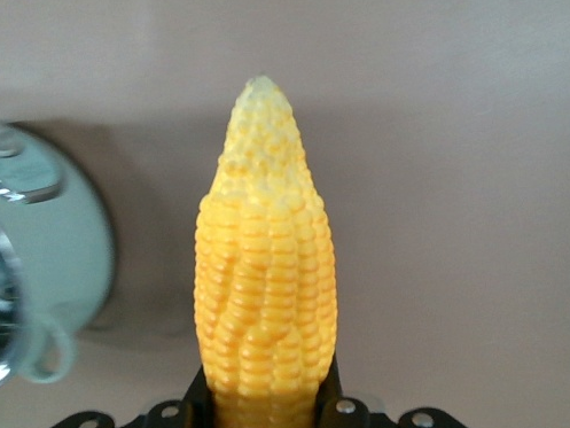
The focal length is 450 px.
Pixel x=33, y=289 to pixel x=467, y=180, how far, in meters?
0.376 metres.
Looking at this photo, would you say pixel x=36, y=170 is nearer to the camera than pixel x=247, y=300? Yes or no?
No.
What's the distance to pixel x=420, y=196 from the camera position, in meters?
0.397 metres.
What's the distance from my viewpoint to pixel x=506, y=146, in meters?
0.367 metres.
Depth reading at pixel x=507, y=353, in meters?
0.416 metres.
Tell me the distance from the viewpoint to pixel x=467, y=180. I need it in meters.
0.382 metres.
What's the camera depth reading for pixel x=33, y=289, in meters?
0.368 metres.
